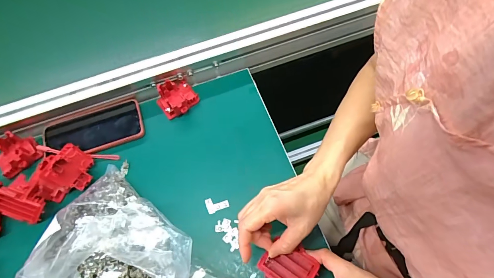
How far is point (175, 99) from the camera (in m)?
0.502
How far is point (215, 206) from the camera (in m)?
0.441
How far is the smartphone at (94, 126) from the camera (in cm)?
50.9
